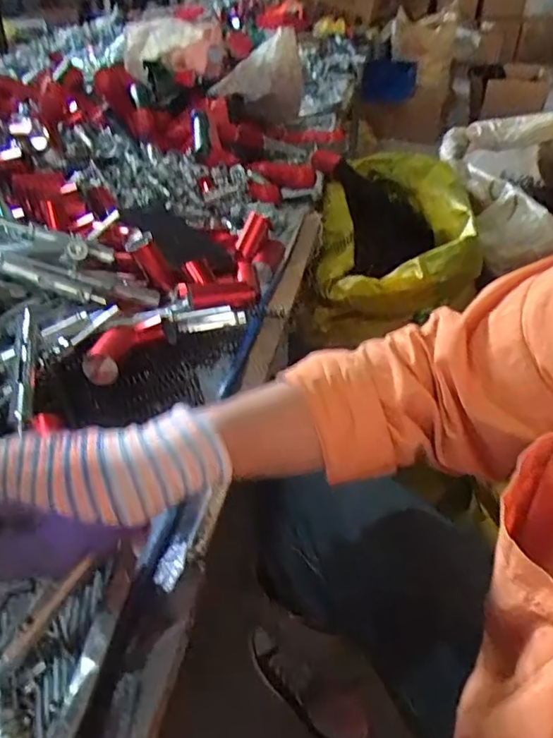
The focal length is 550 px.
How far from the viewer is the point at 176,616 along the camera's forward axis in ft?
1.091

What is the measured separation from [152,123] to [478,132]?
58.5cm

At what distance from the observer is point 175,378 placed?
1.630ft

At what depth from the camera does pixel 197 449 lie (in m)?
0.307

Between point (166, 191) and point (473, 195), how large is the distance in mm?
494

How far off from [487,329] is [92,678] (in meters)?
0.291

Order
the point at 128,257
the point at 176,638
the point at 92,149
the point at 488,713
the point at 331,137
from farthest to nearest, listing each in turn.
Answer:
the point at 331,137, the point at 92,149, the point at 128,257, the point at 176,638, the point at 488,713

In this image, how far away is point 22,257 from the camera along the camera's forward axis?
537mm

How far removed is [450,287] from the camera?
70.3 centimetres

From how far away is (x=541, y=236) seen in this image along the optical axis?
0.747 metres

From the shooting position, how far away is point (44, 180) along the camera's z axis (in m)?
0.742

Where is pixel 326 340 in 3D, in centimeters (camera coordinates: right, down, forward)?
(7.0, -4.0, 76.3)

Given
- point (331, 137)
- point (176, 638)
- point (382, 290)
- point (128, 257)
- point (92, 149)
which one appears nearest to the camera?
point (176, 638)

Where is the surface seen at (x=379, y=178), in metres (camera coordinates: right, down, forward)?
(0.190, -0.350, 1.006)

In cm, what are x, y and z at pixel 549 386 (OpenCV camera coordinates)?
(14.8, 0.9, 29.6)

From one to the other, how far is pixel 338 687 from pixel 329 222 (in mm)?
657

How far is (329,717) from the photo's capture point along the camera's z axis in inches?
28.55

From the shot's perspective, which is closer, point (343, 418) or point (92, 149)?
point (343, 418)

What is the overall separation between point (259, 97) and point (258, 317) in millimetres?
655

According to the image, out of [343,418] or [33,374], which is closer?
[343,418]

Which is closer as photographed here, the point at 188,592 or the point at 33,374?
the point at 188,592

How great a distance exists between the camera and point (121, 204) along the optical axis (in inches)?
30.55

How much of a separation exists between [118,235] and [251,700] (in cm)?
78.9
